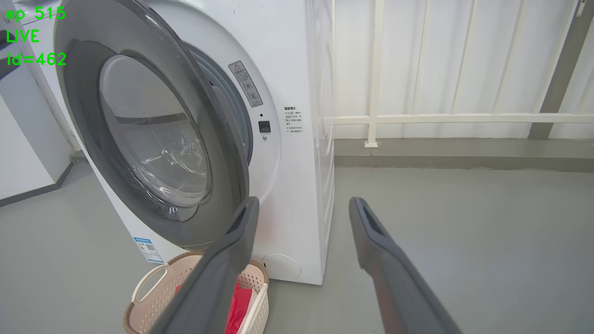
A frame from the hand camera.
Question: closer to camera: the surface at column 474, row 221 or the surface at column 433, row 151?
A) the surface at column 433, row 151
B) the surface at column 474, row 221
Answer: B

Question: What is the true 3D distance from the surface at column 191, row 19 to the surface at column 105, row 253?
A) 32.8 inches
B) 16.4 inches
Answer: A

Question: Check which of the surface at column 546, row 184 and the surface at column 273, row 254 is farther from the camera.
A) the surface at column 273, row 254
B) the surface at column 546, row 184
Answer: B

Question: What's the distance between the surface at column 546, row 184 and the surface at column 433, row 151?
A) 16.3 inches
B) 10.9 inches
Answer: A

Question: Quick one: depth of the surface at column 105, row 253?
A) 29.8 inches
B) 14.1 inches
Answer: A

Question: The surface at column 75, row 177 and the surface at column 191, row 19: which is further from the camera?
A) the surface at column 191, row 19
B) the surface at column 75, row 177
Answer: B

